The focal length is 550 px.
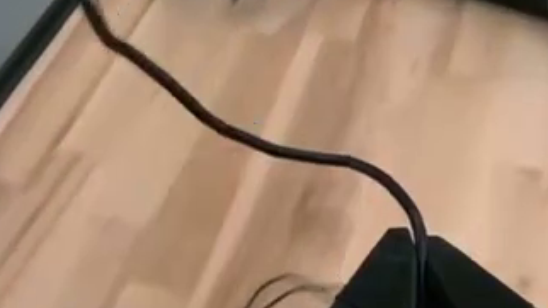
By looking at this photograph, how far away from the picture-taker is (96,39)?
0.472m

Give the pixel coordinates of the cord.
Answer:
(419,225)

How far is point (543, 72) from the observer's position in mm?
466

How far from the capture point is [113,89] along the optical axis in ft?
1.466

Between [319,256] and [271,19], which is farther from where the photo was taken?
[271,19]

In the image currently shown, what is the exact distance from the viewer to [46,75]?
45.2 centimetres

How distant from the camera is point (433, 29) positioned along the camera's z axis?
487 millimetres

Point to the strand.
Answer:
(218, 123)

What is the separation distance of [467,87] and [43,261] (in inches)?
13.55

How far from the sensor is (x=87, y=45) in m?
0.468

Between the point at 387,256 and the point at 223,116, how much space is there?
0.354 meters

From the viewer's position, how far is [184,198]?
402 mm

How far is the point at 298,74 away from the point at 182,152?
115 millimetres

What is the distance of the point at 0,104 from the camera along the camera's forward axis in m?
0.439

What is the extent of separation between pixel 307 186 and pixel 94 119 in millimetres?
165

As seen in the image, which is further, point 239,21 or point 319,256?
point 239,21

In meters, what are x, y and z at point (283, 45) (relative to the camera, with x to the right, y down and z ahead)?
(0.010, -0.092, 0.474)

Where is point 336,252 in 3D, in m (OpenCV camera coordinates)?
(0.044, 0.069, 0.382)

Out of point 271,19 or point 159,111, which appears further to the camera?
point 271,19
